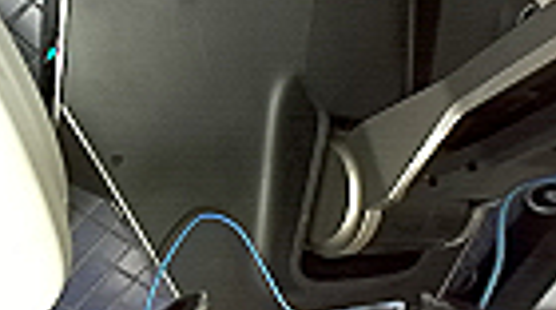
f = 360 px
Judging by depth only, is the spot at pixel (200, 204) nearer to the viewer than the spot at pixel (81, 81)? True or false? false
Let me know the depth of the spot at pixel (168, 200). Give it in cm. approx. 30.8 cm
Please give distance of the spot at pixel (168, 61) from the spot at pixel (81, 81). Give it in cm. approx. 7.1 cm
Does the gap between the lens and the spot at pixel (311, 141) exceed 20 cm? True or false? true
